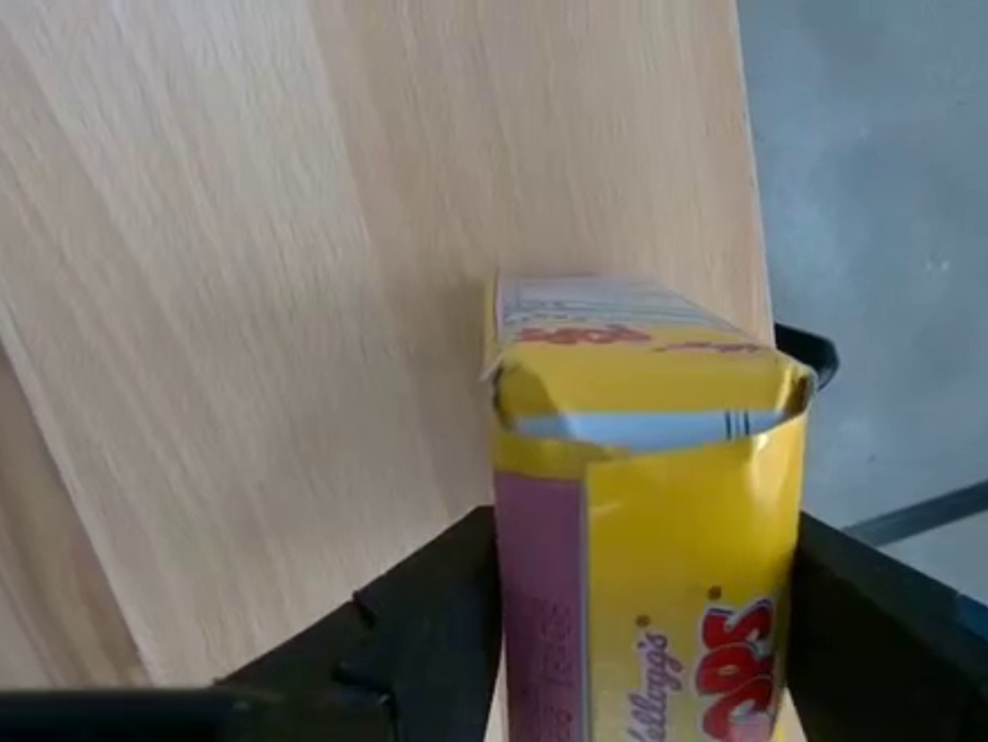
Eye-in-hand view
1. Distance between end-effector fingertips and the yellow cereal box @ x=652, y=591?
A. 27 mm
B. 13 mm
A
